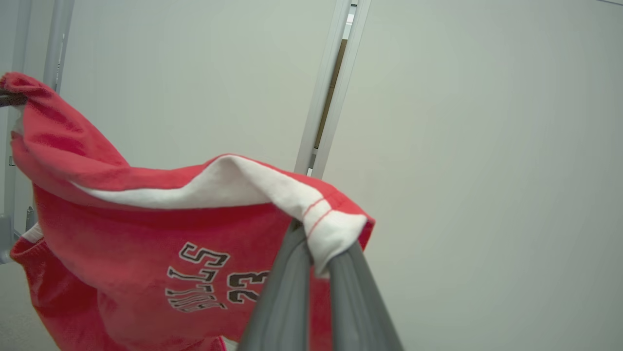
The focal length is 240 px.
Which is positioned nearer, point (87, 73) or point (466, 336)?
point (466, 336)

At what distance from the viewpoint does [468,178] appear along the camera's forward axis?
1.526 feet

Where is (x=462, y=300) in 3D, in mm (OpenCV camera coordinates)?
(318, 267, 495)

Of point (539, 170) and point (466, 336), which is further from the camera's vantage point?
point (466, 336)

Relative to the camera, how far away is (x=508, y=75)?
0.43 metres

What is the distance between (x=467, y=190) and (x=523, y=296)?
247mm

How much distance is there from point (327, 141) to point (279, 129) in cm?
11.5

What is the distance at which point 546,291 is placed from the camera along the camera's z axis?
456mm

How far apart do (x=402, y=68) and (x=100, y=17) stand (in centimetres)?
76.0

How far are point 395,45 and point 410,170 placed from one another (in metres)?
0.25

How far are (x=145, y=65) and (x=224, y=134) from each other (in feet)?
0.90

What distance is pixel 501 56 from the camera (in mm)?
432

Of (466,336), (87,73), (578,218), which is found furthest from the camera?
(87,73)

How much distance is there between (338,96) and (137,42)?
52.7cm

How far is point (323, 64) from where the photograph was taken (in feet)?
1.65

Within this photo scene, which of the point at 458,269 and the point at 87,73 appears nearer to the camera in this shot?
the point at 458,269

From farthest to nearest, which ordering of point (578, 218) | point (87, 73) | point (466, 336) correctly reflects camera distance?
point (87, 73)
point (466, 336)
point (578, 218)

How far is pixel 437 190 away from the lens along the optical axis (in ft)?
1.57

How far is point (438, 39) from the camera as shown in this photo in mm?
451

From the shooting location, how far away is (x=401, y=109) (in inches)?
18.80

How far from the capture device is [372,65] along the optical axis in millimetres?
480

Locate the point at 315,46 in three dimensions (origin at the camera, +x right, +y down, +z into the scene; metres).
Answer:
(0.010, -0.269, 0.506)

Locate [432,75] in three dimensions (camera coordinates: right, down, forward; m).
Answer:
(0.235, -0.189, 0.459)
